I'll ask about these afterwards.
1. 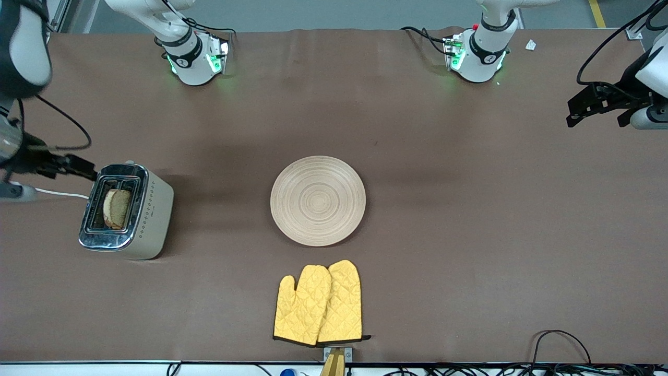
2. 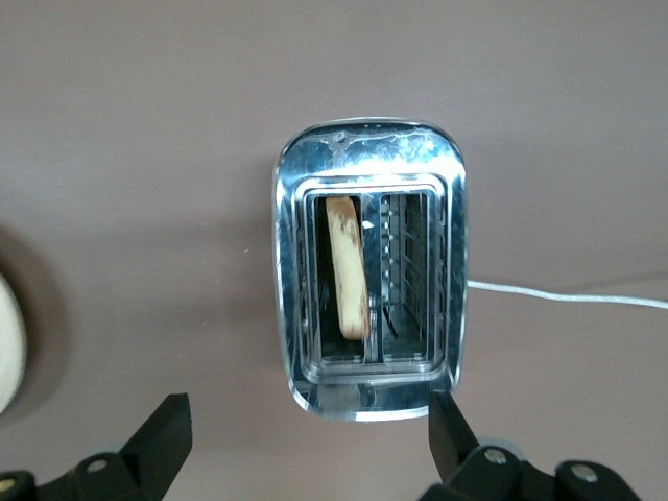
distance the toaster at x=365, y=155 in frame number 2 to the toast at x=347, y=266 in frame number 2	85 millimeters
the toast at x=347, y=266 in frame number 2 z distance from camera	294 millimeters
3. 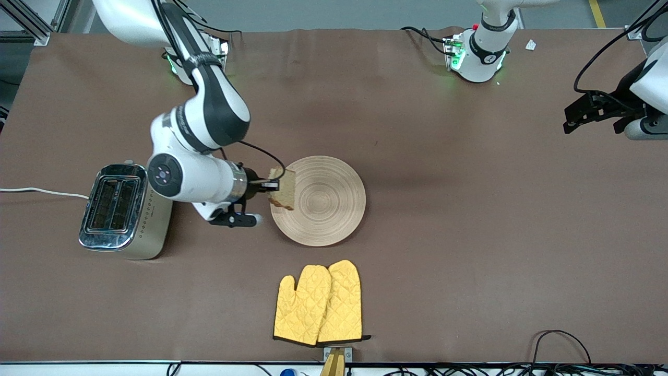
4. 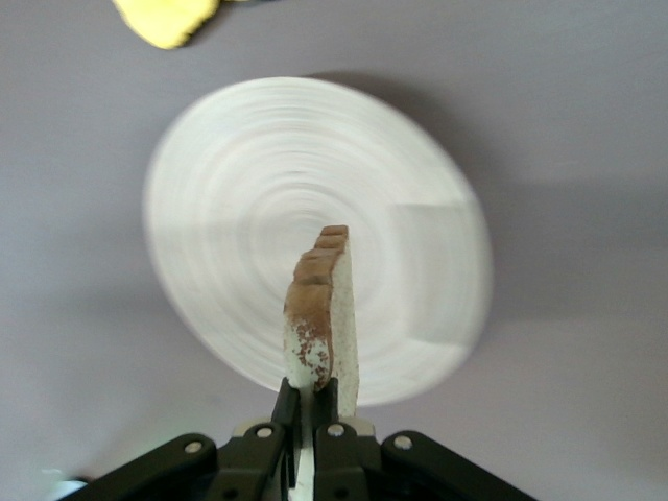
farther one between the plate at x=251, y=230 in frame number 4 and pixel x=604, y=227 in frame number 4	the plate at x=251, y=230 in frame number 4
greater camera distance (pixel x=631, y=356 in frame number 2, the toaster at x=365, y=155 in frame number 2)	pixel x=631, y=356 in frame number 2
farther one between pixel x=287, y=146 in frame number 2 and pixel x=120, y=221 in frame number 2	pixel x=120, y=221 in frame number 2
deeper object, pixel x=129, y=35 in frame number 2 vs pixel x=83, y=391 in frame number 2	pixel x=83, y=391 in frame number 2
